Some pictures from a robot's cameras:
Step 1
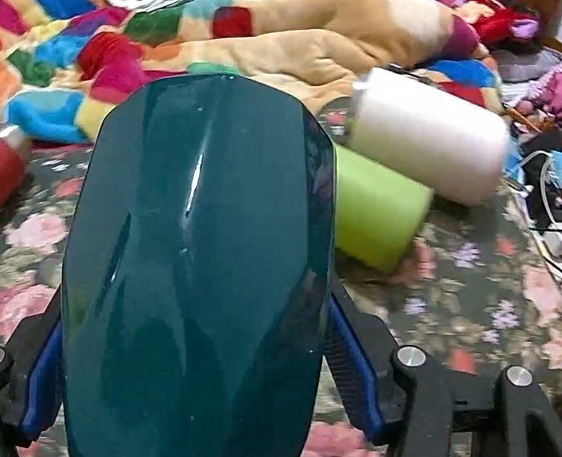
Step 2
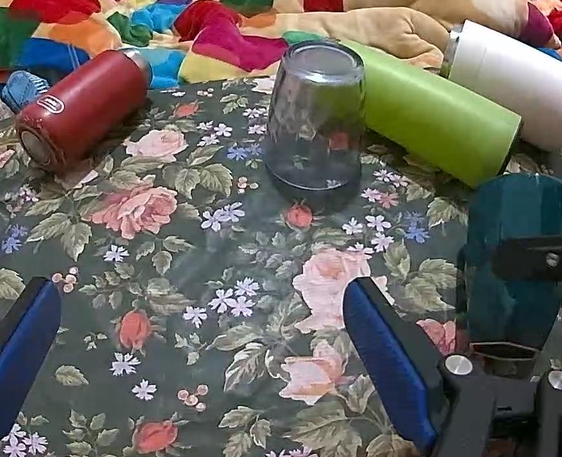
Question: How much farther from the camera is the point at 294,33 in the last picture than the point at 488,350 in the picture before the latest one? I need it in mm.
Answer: 380 millimetres.

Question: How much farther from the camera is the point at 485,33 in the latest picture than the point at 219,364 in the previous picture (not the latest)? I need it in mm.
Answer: 219 millimetres.

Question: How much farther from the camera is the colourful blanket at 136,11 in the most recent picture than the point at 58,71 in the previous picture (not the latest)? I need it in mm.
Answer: 105 millimetres.

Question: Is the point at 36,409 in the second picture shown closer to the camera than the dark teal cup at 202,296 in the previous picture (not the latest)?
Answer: Nope.

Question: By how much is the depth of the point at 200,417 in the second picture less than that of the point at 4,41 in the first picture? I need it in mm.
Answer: 352 millimetres.

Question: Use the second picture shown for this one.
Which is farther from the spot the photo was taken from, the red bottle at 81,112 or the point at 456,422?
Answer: The red bottle at 81,112.

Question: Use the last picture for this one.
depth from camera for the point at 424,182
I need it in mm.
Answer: About 284 millimetres.

